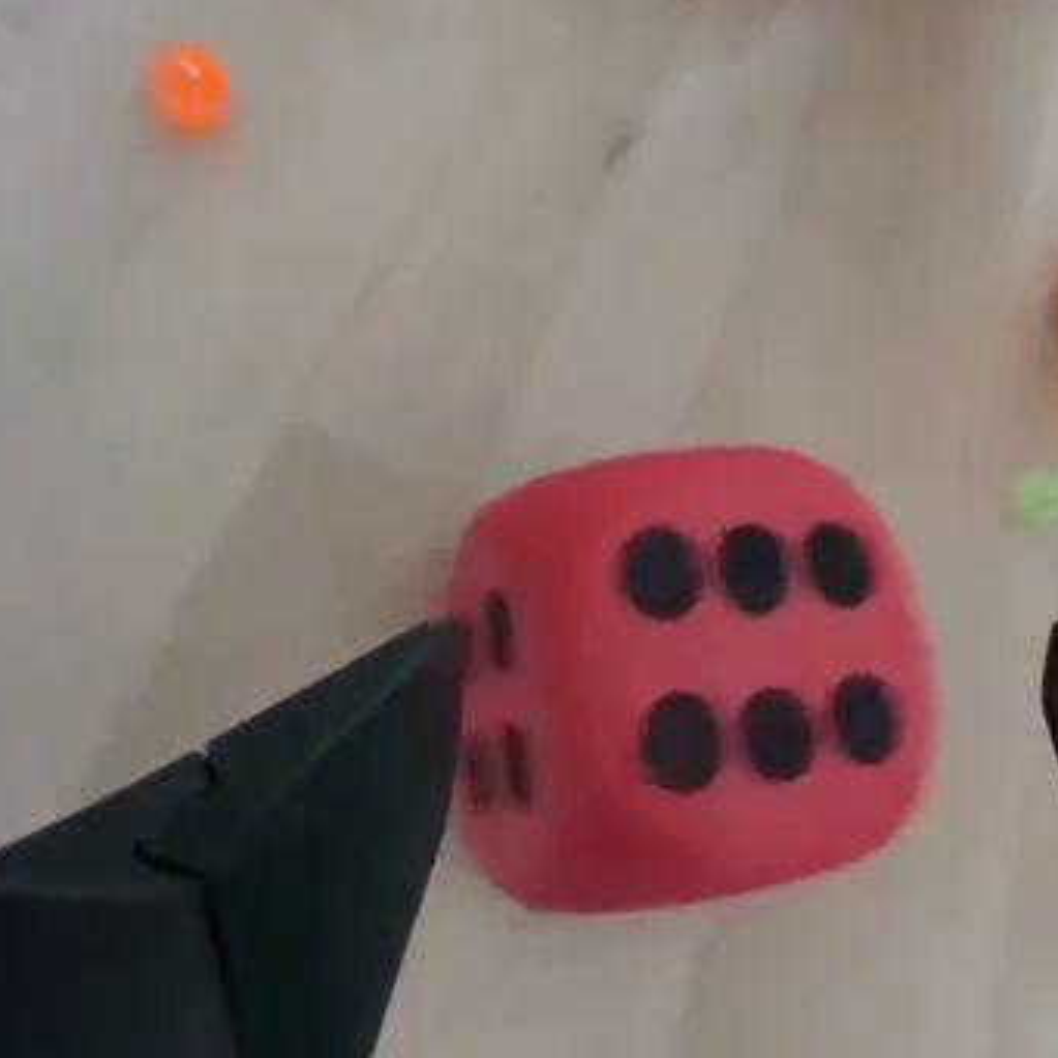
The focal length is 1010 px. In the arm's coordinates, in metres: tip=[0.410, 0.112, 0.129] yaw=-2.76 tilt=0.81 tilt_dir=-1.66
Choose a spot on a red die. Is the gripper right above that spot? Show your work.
Red die: at (699, 653)
Where the gripper would land: (574, 726)
Offset right in the picture ≈ 0.020 m
Offset up in the picture ≈ 0.012 m
Picture right, in the arm's axes = (cos(yaw), sin(yaw)) = (cos(-2.76), sin(-2.76)) = (-0.928, -0.372)
Picture up, in the arm's axes = (-sin(yaw), cos(yaw)) = (0.372, -0.928)
Move = offset right * picture right + offset up * picture up = 0.020 * (-0.928, -0.372) + 0.012 * (0.372, -0.928) = (-0.014, -0.019) m
Goal = tip + move = (0.410, 0.112) + (-0.014, -0.019) = (0.396, 0.093) m
Distance to move = sqrt((-0.014)^2 + (-0.019)^2) = 0.024 m
Lined up (within 0.02 m)? 0.024 >= 0.02, so no
